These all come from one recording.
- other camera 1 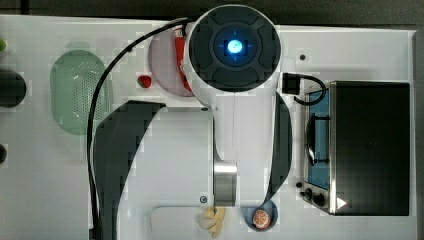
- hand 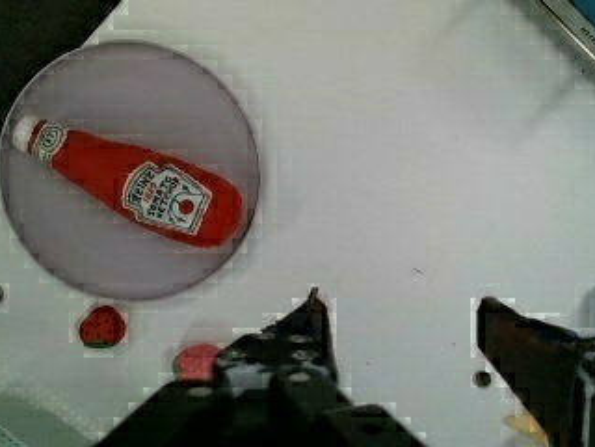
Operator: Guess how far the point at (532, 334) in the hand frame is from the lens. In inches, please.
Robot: Approximately 5.4 in
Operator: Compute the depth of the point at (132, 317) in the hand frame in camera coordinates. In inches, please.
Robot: Approximately 22.8 in
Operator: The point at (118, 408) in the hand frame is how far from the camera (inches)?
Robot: Approximately 22.7 in
